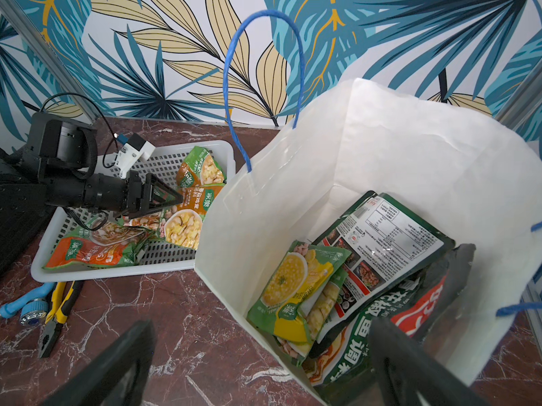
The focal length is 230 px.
(1) Could you tell me the side and height adjustment to line the gripper up with the bag at x=452, y=164?
A: right: 9 inches, up: 0 inches
B: left: 9 inches, up: 0 inches
Solution: A
(2) Given the gripper's current pointing direction, how far ahead of the fingertips is the bag at x=452, y=164?
A: 25 inches
B: 8 inches
C: 46 inches
D: 14 inches
Solution: B
